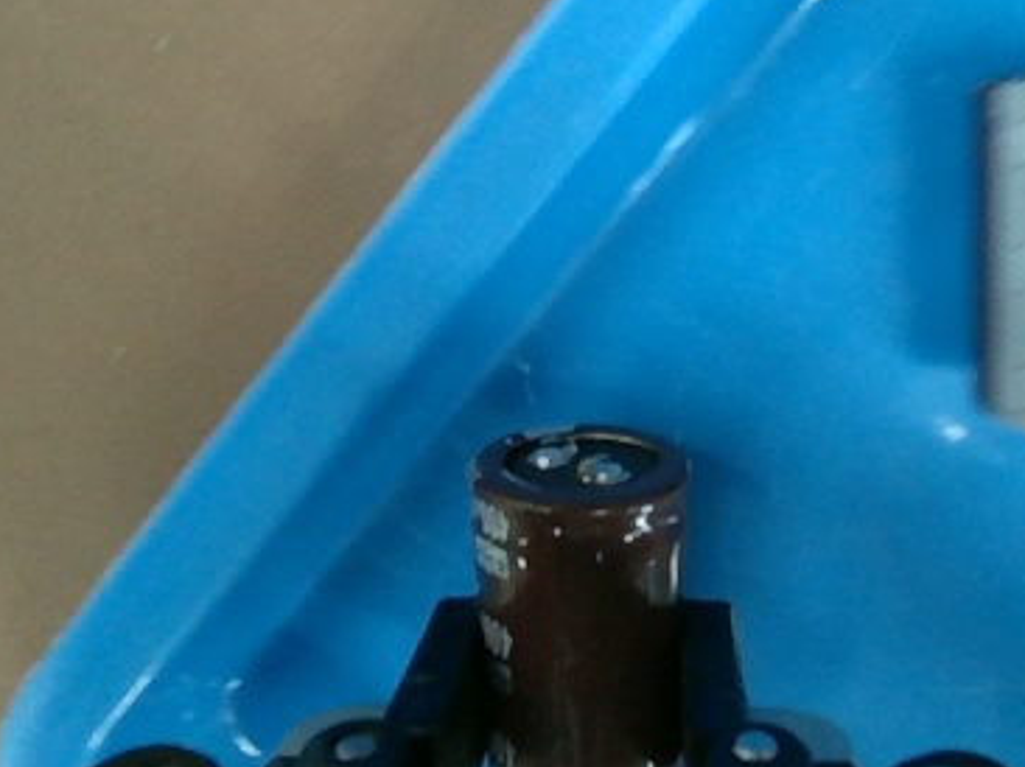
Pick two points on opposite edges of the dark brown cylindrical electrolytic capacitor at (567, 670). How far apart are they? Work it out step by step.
Actual span ≈ 2.5 cm
Edges: (491, 670), (679, 670)
Span in the image = 679 − 491 = 188 px
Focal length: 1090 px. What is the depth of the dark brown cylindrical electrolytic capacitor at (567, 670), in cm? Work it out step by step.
Distance from the camera = focal length × actual span ÷ span in the image = 1090 × 2.5 ÷ 188 = 14.5 cm
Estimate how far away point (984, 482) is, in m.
0.170
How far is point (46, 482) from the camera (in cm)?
18.0
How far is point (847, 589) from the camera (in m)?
0.175
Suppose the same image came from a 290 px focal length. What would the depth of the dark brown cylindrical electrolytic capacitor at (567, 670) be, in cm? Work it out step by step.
Distance from the camera = focal length × actual span ÷ span in the image = 290 × 2.5 ÷ 188 = 3.9 cm
